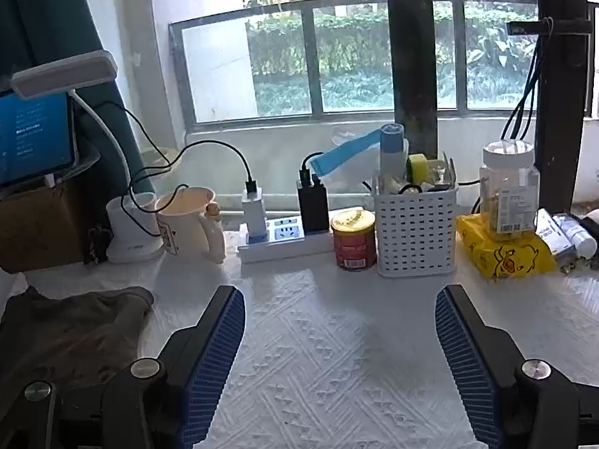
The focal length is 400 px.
Input: Is the white basket at (413, 224) less wide than 60 mm? (yes/no)
Output: No
Input: which way would the white basket at (413, 224) have to go, left or right, to be in the middle of the frame horizontally?
Output: Left
Input: When the dark garment at (69, 343) is moved to the white basket at (413, 224), does it go right or left in the photo?
Output: Right
Input: Answer down or up: on screen, which way is the white basket at (413, 224) from the dark garment at (69, 343)?
Output: Up
